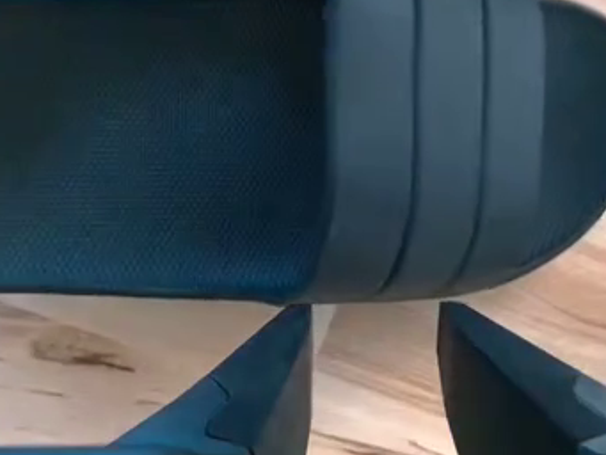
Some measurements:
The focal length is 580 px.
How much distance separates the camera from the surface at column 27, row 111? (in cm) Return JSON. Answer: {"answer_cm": 16.0}
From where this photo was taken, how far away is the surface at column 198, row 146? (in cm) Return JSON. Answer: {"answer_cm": 16.4}
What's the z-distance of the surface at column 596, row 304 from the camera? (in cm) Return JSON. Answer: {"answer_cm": 22.1}
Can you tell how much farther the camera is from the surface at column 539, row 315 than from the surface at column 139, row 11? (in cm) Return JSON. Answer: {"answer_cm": 5.3}
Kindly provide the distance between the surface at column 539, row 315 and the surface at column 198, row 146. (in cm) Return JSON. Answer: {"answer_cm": 14.2}
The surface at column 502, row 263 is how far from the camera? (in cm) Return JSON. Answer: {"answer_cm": 16.3}
